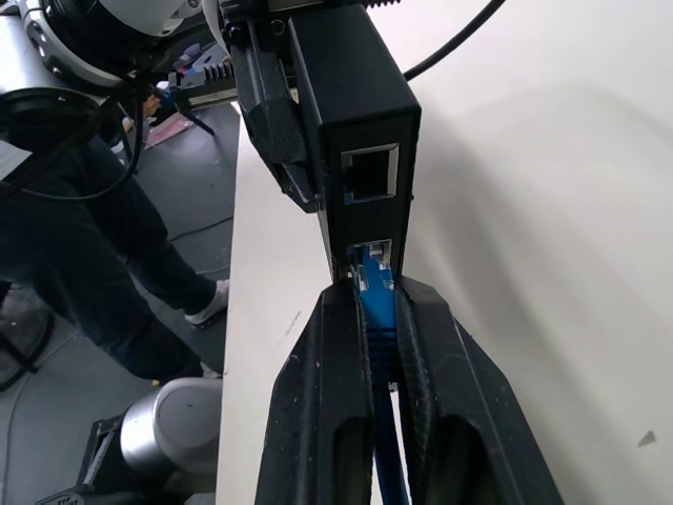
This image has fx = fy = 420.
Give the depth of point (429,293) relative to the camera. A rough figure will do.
8 cm.

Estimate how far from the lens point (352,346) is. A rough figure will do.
7 cm.

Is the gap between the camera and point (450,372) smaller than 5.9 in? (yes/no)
Yes.

